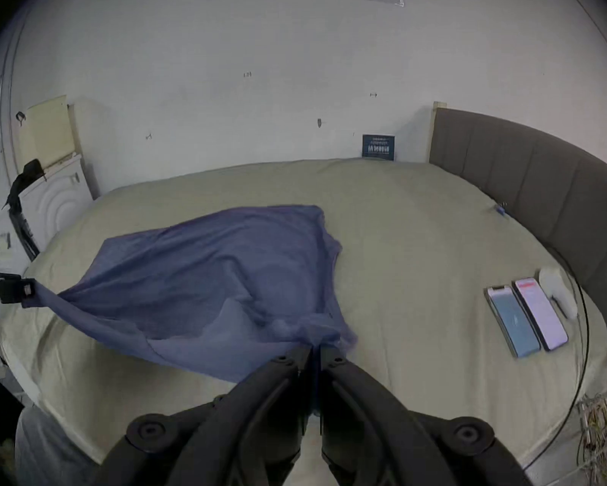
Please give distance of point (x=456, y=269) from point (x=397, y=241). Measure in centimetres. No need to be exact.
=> About 13 cm.
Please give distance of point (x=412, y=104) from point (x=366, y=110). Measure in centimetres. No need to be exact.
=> About 25 cm.
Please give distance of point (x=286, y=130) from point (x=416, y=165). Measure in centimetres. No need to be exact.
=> About 65 cm.
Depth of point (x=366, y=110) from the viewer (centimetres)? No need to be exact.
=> About 92 cm.
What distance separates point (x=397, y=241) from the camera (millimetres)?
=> About 407 mm.
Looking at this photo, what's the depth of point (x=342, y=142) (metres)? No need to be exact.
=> About 1.02 m.
